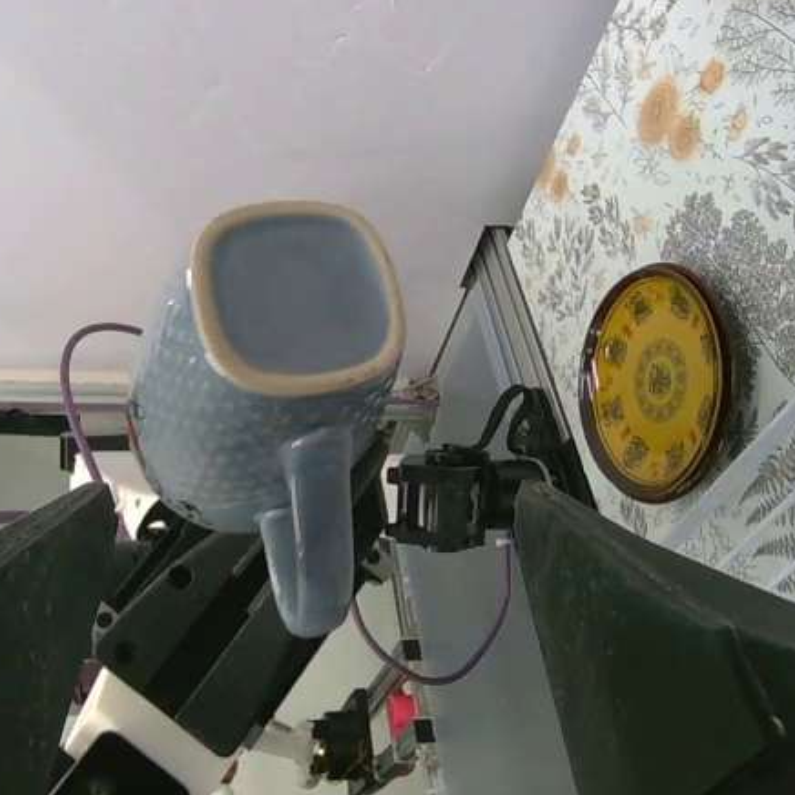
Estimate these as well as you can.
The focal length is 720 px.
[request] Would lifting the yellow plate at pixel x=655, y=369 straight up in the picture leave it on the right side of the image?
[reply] Yes
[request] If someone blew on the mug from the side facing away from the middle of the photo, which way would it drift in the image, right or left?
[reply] Right
